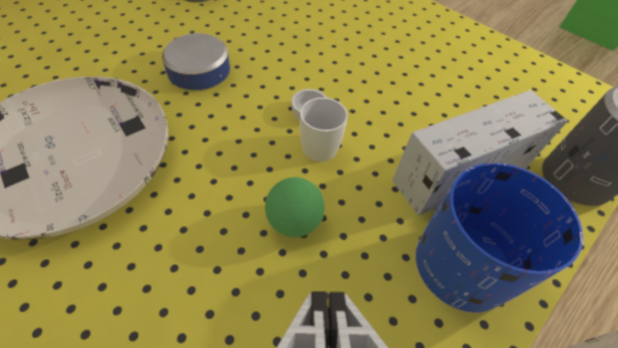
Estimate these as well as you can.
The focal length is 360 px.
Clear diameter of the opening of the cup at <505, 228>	9.0 centimeters
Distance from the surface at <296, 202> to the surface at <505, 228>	19.8 centimeters
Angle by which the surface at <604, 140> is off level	90°
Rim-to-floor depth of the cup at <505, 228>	9.5 centimeters
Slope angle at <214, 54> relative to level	0°
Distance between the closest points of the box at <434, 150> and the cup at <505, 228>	1.5 centimeters
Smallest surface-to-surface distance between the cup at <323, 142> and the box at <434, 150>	6.6 centimeters
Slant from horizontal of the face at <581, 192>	90°
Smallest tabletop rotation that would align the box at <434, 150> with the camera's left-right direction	26°
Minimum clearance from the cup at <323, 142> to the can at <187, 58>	14.2 centimeters
